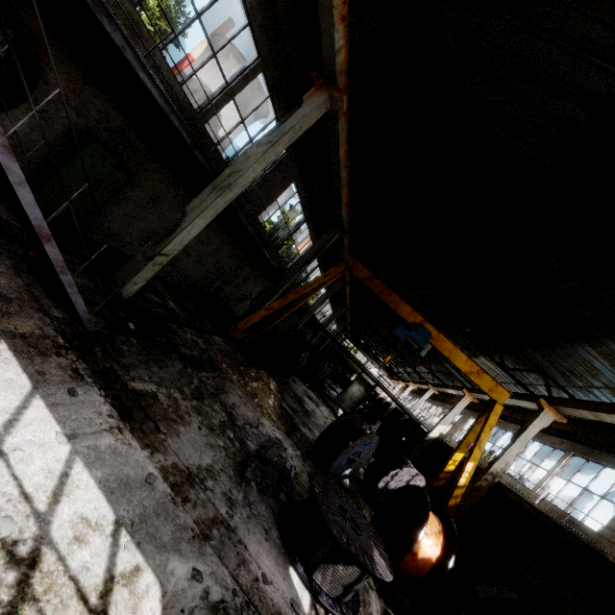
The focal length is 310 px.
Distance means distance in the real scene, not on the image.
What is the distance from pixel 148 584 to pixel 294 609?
2.33m

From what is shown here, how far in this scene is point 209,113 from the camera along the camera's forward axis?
30.6ft

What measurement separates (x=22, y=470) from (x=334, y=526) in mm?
4279

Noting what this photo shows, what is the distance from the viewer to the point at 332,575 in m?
4.94

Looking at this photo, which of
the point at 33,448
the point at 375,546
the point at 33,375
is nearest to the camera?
the point at 33,448

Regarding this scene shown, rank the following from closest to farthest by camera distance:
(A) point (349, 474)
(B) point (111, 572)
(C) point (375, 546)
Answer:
(B) point (111, 572) < (C) point (375, 546) < (A) point (349, 474)

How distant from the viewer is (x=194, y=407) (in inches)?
254

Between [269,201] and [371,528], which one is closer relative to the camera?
[371,528]

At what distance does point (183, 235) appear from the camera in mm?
7801

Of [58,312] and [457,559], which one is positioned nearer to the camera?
[58,312]

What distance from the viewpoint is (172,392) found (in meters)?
6.22

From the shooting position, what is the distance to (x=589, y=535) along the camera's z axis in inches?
426

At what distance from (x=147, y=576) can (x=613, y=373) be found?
49.2ft

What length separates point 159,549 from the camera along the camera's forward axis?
335cm

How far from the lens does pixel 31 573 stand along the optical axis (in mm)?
2361

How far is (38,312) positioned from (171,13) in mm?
16416

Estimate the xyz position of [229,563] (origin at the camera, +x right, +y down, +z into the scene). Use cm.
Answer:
(-100, 329, 395)

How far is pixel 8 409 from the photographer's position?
3.23 metres

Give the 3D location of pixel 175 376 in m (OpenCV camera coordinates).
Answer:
(-2.96, 1.54, 6.89)

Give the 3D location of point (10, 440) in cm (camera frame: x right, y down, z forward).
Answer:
(-291, 130, 300)

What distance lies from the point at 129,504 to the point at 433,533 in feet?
21.6

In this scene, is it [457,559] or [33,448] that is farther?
[457,559]

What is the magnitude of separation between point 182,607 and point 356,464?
786 centimetres
